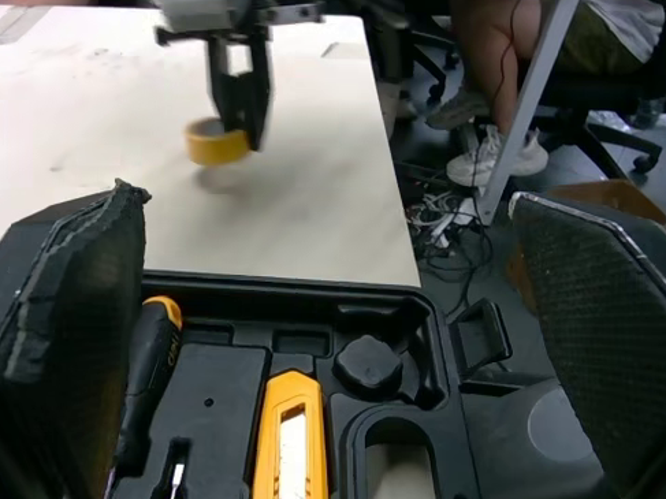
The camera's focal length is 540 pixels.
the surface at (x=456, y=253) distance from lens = 134.9 centimetres.
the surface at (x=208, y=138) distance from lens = 34.5 centimetres.
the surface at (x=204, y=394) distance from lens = 21.5 centimetres.
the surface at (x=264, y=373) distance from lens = 22.6 centimetres.
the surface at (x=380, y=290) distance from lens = 25.1 centimetres.
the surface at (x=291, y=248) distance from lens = 32.3 centimetres.
